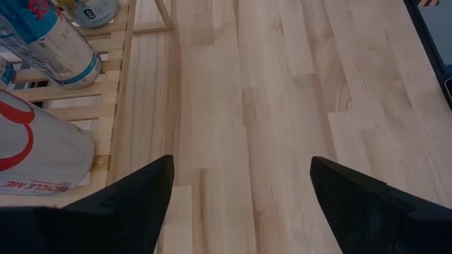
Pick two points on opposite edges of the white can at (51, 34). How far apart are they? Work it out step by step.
Real size ≈ 5.1 cm
Edge pixels: (30, 65), (64, 16)
Apparent size = sqrt((64 - 30)^2 + (65 - 16)^2) = 60 px
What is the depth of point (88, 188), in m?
0.20
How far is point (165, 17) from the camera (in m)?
0.45
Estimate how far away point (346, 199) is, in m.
0.08
